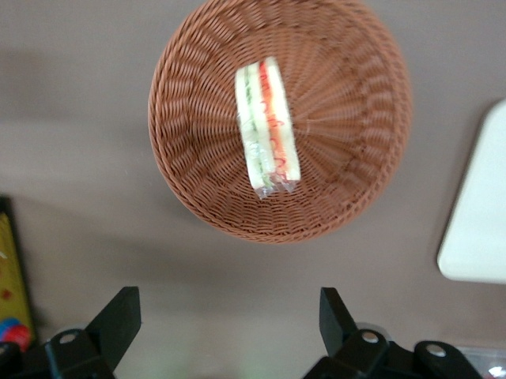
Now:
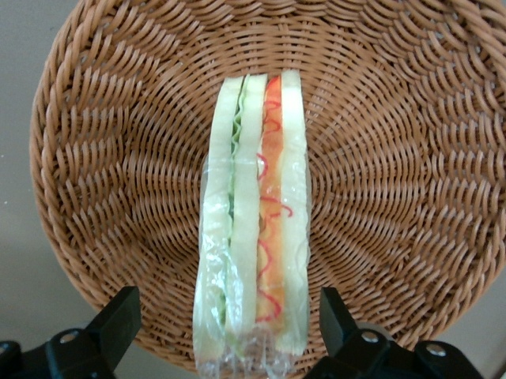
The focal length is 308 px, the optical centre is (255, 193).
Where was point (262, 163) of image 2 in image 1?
[264, 104]
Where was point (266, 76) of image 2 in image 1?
[257, 63]
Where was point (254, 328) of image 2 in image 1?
[275, 170]
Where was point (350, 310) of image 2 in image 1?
[338, 189]
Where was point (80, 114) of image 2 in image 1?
[168, 106]
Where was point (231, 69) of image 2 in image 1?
[238, 64]
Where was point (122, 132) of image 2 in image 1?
[186, 111]
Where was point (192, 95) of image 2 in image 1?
[221, 83]
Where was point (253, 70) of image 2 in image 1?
[250, 61]
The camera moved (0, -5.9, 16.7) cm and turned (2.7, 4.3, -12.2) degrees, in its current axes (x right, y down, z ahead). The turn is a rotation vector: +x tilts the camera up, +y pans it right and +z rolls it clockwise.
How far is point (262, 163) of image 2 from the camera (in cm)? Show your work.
Same point in image 1: (264, 104)
Lens distortion: small
Corrected for the turn = (264, 104) rotated by (-2.7, -4.3, 12.2) degrees = (258, 121)
Parallax in y = 121 - 163 = -42 px
Pixels from centre = 121 - 193 = -72 px
Depth = (focal length * move down - pixels from centre * move ahead) / parallax = (308 * (-5.9) - (-72) * 16.7) / (-42) = (-1817.2 - (-1202.4)) / (-42) = -614.8 / (-42) = 14.6 cm
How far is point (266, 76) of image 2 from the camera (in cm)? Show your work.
Same point in image 1: (257, 63)
Lens distortion: small
Corrected for the turn = (257, 63) rotated by (-2.7, -4.3, 12.2) degrees = (260, 81)
Parallax in x = 260 - 266 = -6 px, too small to triangulate
Estimated depth ≈ 17.5 cm
